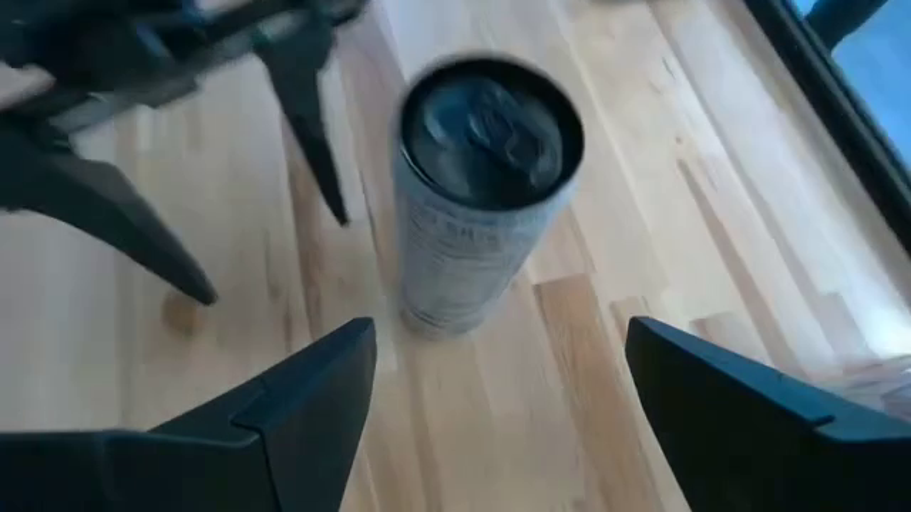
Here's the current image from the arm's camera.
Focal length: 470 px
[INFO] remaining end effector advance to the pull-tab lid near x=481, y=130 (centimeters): 4.2
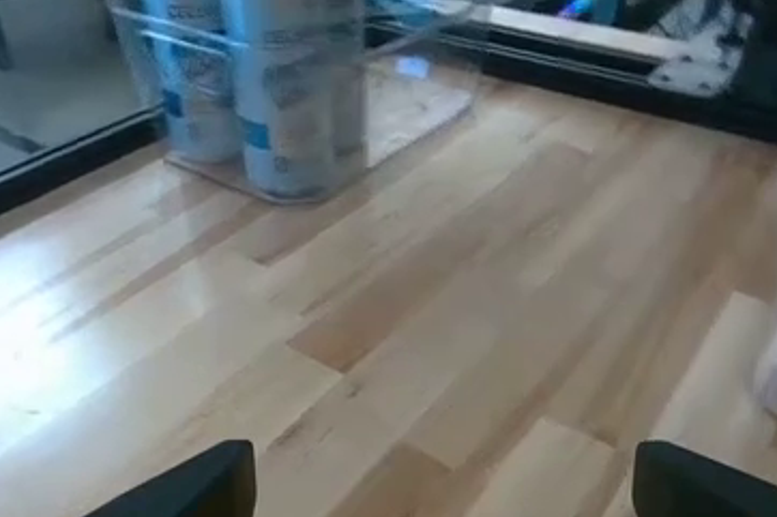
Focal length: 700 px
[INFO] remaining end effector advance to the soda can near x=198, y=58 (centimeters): 37.4
